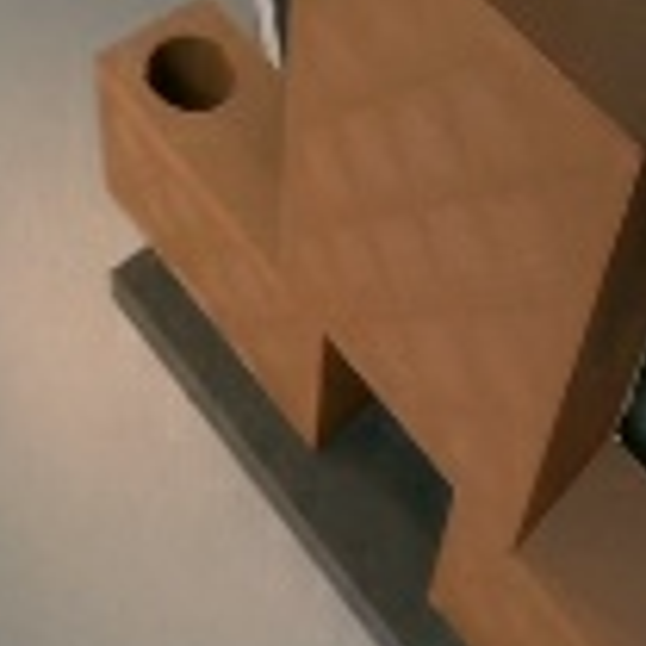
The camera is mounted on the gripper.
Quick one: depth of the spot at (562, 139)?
Its depth is about 11.7 cm.

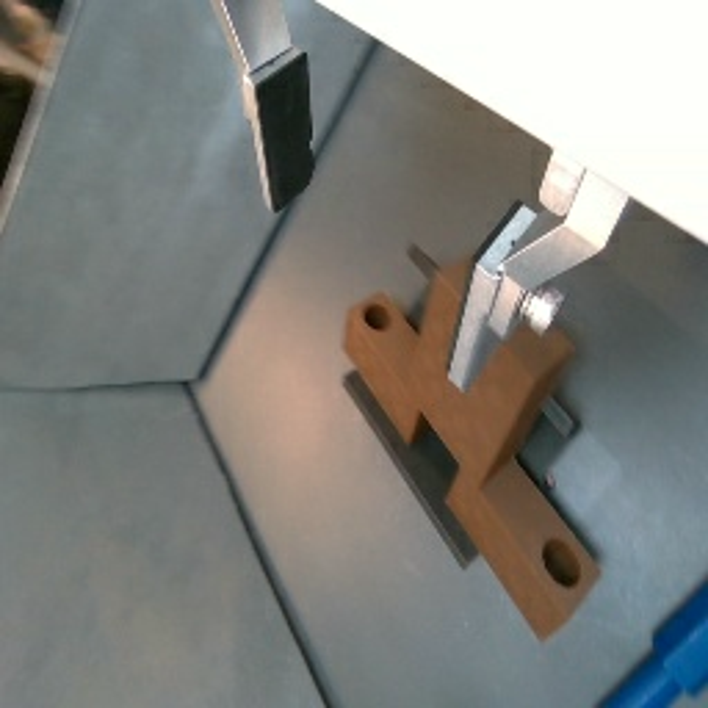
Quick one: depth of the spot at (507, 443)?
Its depth is about 21.2 cm.

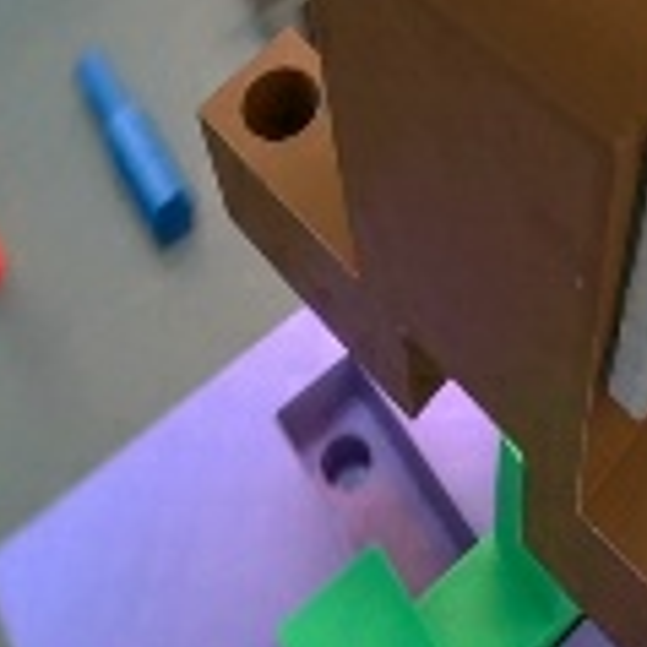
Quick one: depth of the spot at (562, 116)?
Its depth is about 11.3 cm.

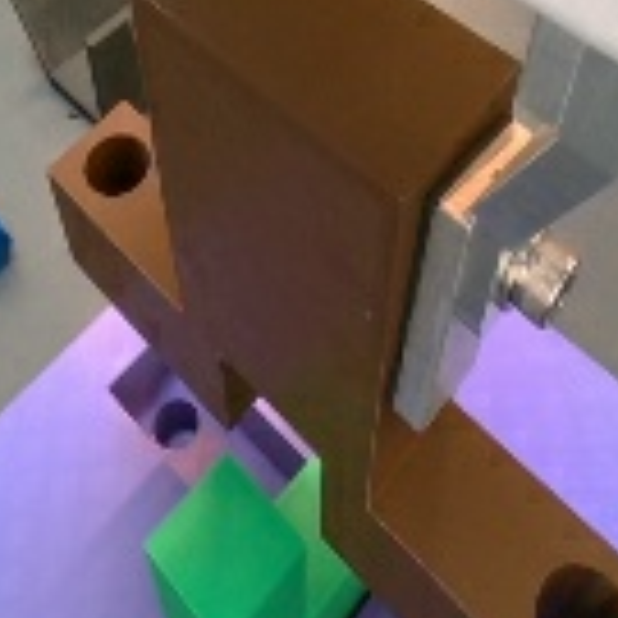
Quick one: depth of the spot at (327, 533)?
Its depth is about 18.5 cm.

